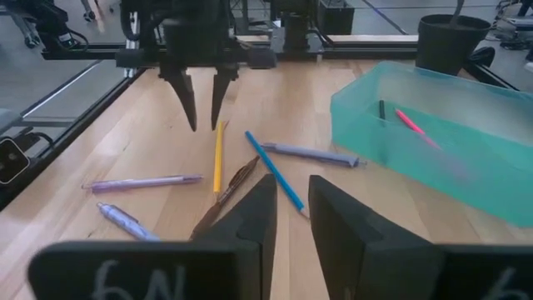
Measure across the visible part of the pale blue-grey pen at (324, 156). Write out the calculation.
Real size ~ 13.2 cm
Endpoints: (262, 144), (359, 163)
Size in the image = sqrt((359 - 262)**2 + (163 - 144)**2) = 99 px
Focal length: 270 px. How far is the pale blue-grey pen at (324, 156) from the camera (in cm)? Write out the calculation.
Distance = focal length * real size / size in the image = 270 * 13.2 / 99 = 36.0 cm
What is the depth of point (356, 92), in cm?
40.6
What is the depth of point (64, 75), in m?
2.684
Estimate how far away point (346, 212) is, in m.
0.076
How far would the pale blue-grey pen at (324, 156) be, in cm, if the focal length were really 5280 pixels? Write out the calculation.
Distance = focal length * real size / size in the image = 5280 * 13.2 / 99 = 704.0 cm
